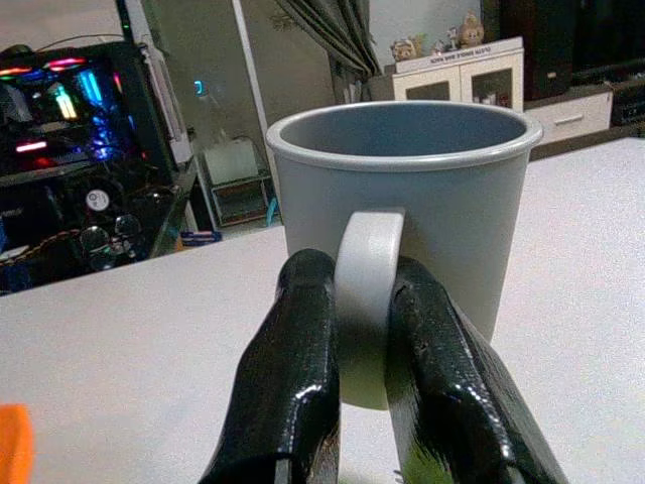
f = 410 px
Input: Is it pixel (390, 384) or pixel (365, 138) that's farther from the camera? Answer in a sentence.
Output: Checking pixel (390, 384) against pixel (365, 138), the farther from the camera turns out to be pixel (365, 138).
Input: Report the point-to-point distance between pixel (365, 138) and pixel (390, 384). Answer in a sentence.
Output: The Euclidean distance from pixel (365, 138) to pixel (390, 384) measures 0.111 m.
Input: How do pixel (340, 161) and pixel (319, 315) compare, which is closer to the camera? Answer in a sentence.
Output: Pixel (340, 161) and pixel (319, 315) differ in depth, and the closer of them is pixel (319, 315).
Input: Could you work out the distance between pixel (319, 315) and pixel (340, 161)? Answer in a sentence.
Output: The estimated distance from pixel (340, 161) to pixel (319, 315) is 0.044 m.
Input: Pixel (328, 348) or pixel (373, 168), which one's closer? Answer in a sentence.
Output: Of pixel (373, 168) and pixel (328, 348), the camera is closer to pixel (328, 348).
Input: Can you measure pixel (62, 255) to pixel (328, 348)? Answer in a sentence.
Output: The vector from pixel (62, 255) to pixel (328, 348) has a length of 0.955 m.
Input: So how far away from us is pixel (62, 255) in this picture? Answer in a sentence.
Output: The photo places pixel (62, 255) at a depth of 0.847 m.
